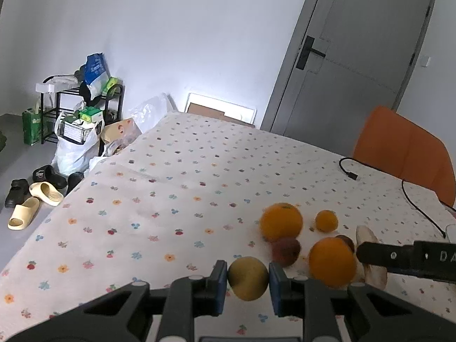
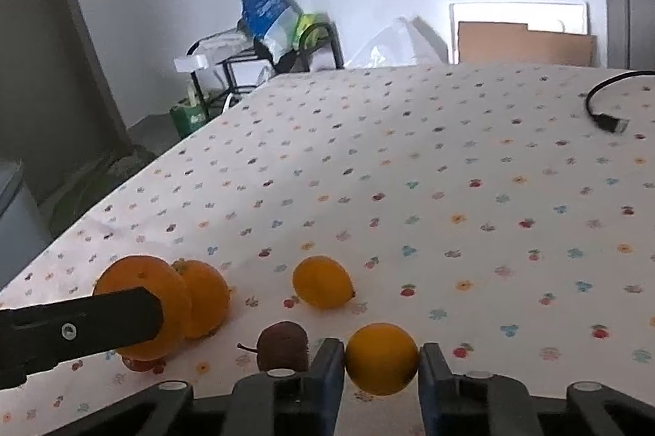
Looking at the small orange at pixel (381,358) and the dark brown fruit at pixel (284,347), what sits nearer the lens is the small orange.
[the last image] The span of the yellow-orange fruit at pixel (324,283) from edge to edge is 0.03 m.
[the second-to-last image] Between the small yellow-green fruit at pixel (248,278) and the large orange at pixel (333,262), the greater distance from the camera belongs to the large orange.
